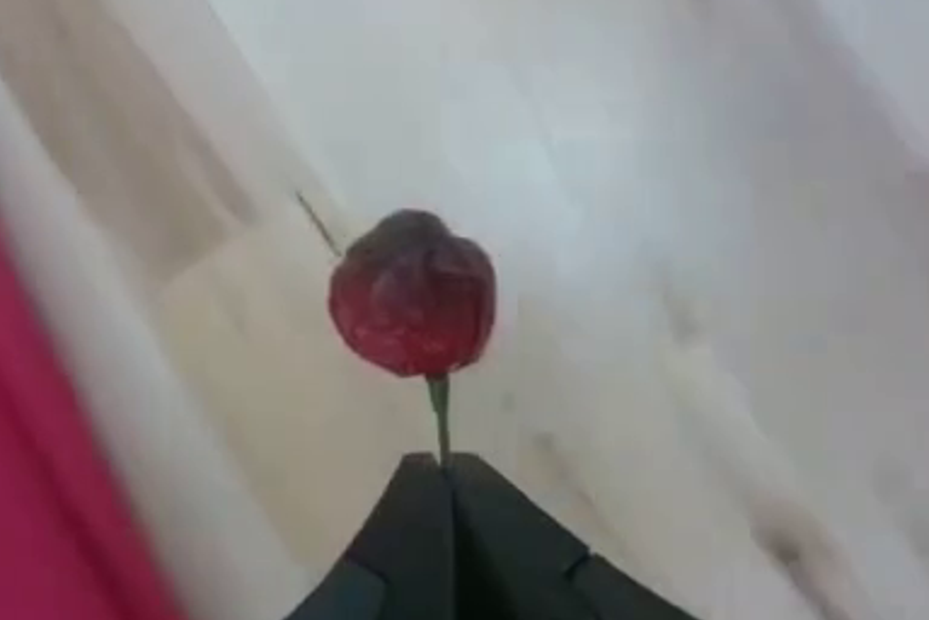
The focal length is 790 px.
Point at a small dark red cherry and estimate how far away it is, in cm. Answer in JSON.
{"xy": [412, 299], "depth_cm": 9.9}
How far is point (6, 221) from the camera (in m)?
0.151
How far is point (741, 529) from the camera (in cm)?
13.0
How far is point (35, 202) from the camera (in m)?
0.149
